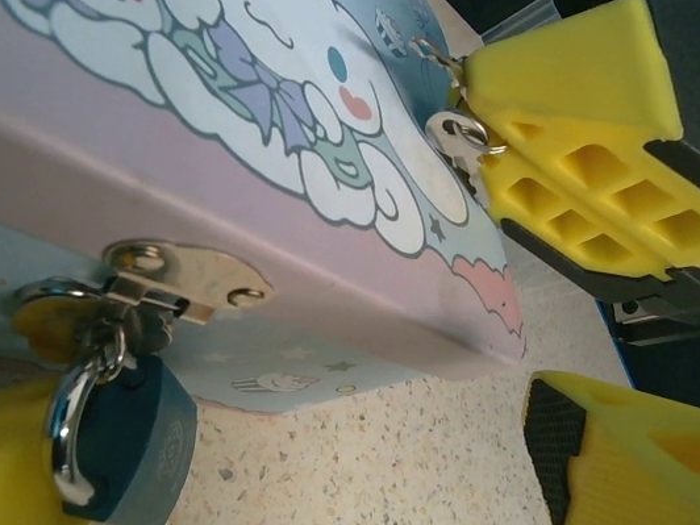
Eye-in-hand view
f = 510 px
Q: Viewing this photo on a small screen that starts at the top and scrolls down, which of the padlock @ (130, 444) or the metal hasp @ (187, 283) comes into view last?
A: The padlock
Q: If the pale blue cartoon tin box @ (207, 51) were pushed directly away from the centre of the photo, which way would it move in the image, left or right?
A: Left
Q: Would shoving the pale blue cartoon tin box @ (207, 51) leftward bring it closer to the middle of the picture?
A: No
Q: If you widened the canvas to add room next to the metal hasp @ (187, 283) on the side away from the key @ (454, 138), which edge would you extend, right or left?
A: Left
